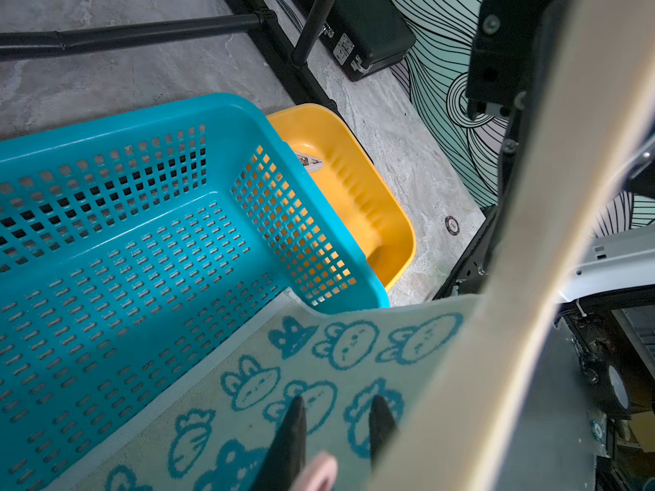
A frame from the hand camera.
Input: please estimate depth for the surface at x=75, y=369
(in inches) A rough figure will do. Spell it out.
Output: nine inches
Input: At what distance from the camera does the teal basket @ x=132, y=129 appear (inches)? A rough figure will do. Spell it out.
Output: eight inches
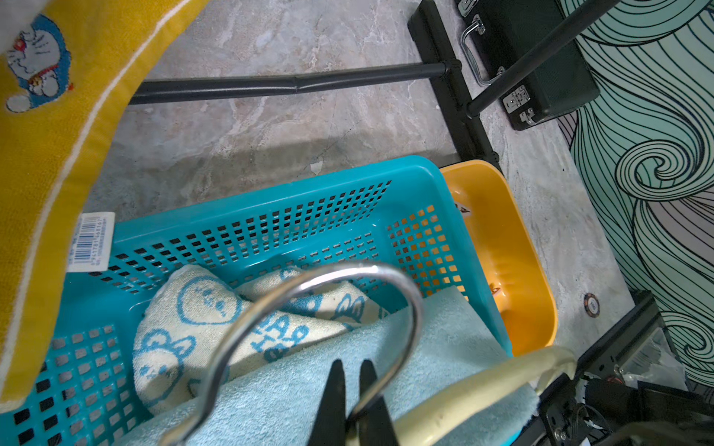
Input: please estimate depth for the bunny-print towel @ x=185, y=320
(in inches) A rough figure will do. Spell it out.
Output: eight inches
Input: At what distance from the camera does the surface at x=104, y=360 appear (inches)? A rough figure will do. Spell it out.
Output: eight inches
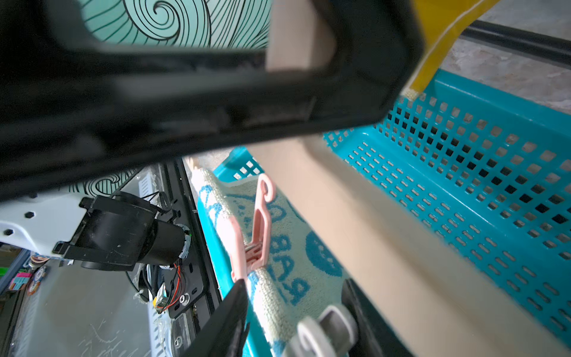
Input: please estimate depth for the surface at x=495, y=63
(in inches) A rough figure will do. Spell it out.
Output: eleven inches
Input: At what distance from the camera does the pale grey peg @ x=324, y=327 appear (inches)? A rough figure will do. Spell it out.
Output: three inches
